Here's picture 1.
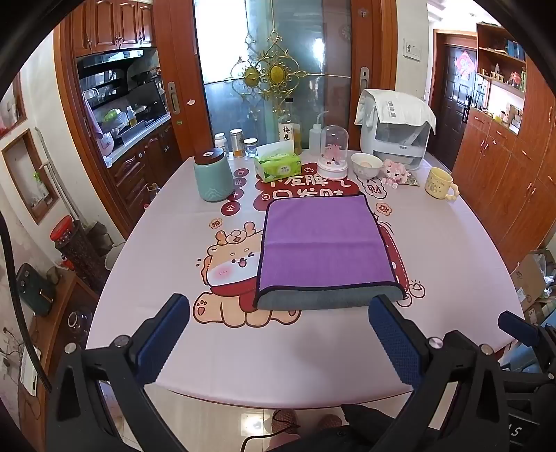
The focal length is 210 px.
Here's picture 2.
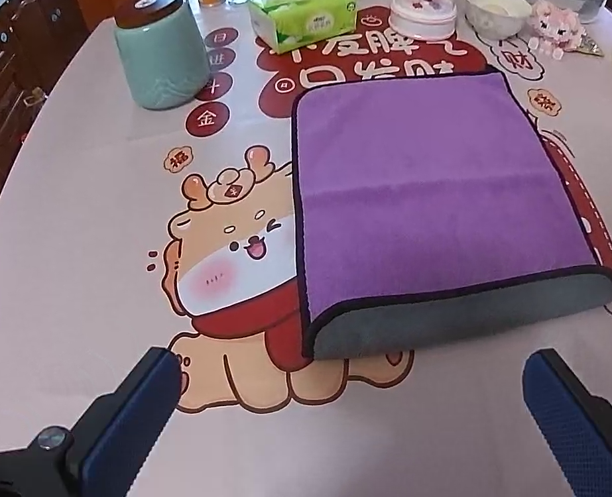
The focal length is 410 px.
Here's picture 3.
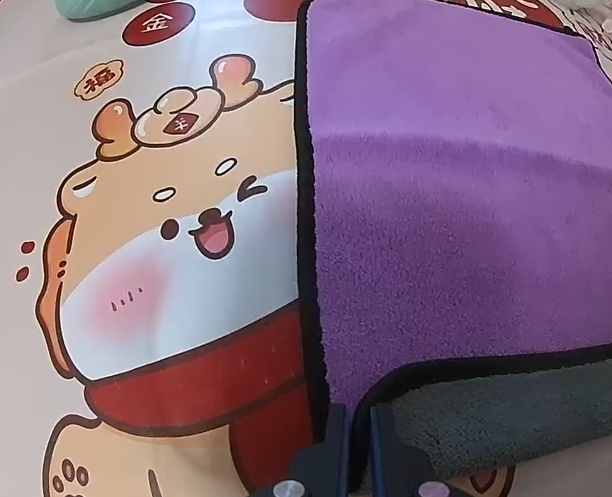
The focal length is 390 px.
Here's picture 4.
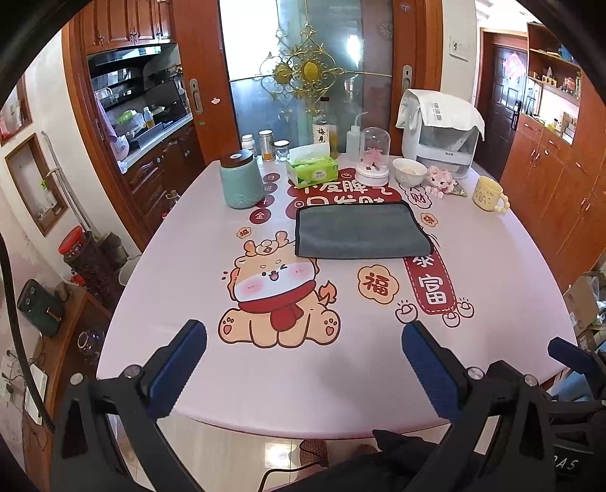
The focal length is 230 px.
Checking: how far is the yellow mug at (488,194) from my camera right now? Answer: 52.4 cm
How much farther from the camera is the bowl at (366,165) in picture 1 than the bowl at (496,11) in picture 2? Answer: 15.0 cm
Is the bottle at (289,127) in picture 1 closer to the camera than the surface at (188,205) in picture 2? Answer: no
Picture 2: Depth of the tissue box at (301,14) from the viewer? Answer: 49.1 cm
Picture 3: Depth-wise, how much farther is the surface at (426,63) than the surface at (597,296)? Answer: 6.2 cm
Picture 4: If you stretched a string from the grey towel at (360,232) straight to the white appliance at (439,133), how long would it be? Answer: 48.2 cm
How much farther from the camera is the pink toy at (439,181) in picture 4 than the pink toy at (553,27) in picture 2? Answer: 11.2 cm
